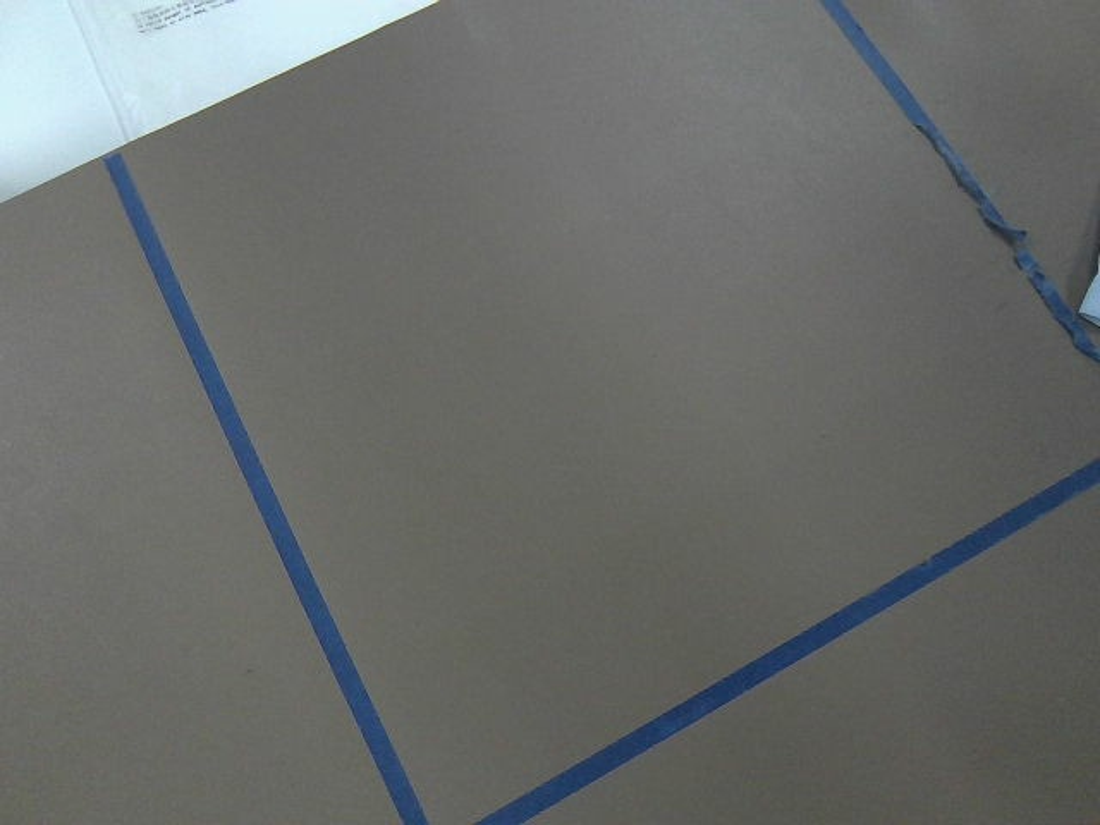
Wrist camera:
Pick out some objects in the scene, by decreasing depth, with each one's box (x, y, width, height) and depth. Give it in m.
white object: [0, 0, 433, 201], 0.569 m
white paper sheet: [0, 0, 125, 201], 0.562 m
blue tape strip: [480, 459, 620, 366], 0.375 m

